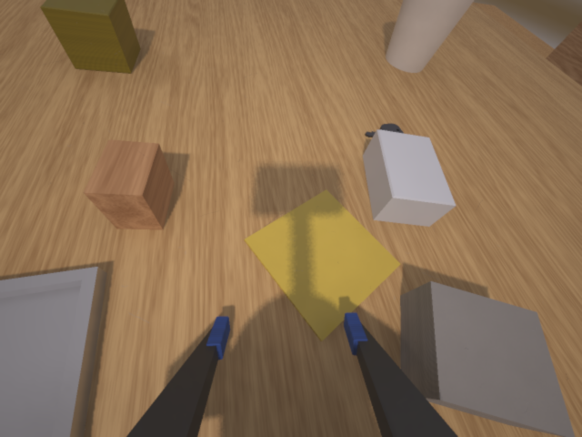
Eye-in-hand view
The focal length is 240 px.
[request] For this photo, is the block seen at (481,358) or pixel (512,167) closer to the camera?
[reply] The block seen at (481,358) is closer.
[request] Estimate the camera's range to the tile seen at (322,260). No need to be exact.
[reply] Its depth is about 18cm.
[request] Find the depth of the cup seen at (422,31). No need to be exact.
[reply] It's about 32cm away.
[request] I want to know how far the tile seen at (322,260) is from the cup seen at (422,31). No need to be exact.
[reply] Somewhere around 34cm.
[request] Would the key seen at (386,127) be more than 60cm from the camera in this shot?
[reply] No
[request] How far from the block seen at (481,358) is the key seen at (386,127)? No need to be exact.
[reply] 23cm or so.
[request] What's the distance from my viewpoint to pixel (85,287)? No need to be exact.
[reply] I'd estimate 14cm.
